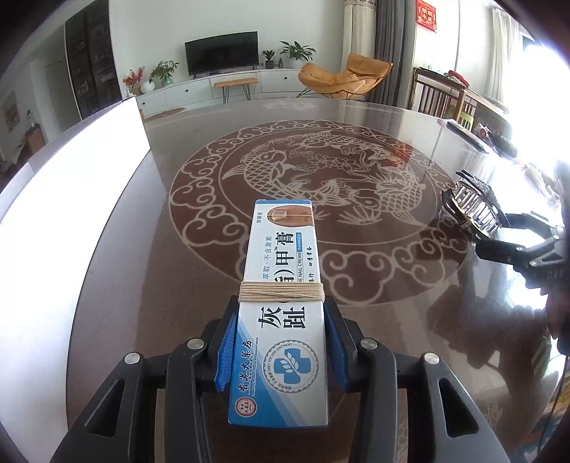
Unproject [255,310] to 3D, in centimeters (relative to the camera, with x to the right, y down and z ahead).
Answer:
(-1.1, 3.1, 10.3)

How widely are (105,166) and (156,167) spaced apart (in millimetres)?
80

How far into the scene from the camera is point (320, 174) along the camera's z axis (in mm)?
218

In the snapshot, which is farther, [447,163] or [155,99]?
[155,99]

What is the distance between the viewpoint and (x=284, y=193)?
19.7 centimetres

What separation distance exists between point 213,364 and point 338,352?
0.046 meters

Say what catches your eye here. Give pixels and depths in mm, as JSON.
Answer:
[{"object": "tabletop", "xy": [374, 292], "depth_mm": 133}, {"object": "ointment box", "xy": [283, 306], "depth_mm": 104}]

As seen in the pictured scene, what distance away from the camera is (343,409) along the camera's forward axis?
0.291 ft

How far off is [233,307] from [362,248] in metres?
0.104

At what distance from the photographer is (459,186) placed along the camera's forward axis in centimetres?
14.4

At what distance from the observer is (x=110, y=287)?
13.4 cm

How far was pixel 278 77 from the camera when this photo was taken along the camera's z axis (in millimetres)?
2034

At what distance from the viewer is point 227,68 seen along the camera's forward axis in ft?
6.464

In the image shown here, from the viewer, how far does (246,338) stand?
0.093 meters

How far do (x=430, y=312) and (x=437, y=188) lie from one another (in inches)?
6.93

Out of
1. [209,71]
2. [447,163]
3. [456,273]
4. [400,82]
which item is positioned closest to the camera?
[456,273]

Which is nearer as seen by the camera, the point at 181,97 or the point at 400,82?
the point at 400,82

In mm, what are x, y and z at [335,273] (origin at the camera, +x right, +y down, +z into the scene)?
(38, 18, 143)
